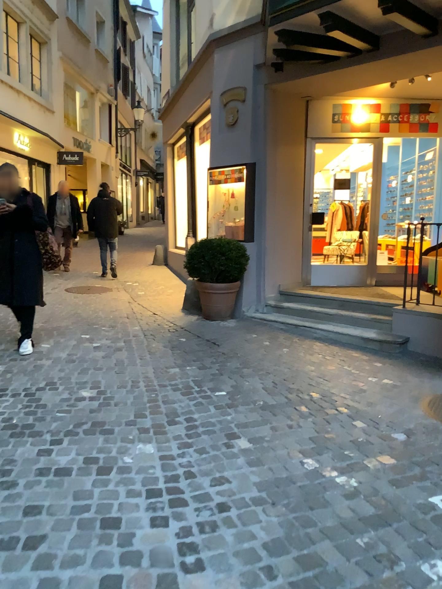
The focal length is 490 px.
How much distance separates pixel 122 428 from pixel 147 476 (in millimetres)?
581

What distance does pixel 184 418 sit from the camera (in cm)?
310

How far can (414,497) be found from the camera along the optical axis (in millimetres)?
2314

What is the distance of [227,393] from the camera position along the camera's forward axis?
3.57 m

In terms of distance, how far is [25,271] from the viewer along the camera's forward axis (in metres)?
4.46

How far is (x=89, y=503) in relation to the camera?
2154mm

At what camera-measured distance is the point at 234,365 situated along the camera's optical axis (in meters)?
4.23

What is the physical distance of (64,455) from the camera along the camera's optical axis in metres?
2.58

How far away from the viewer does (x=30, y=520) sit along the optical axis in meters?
2.03

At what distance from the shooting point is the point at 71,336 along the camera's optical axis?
4949 mm

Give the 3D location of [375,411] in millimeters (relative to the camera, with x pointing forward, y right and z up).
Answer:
(3316, 1055, -842)

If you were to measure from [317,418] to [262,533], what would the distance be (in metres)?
1.27

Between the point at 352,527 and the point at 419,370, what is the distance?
256cm

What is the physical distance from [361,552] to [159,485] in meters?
0.95

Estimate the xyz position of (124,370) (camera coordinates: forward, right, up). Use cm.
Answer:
(398, -78, -67)

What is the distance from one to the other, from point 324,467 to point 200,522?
0.81 metres

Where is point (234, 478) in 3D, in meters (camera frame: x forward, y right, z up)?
(2.41, 0.07, -0.94)

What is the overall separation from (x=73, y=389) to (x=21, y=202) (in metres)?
1.93
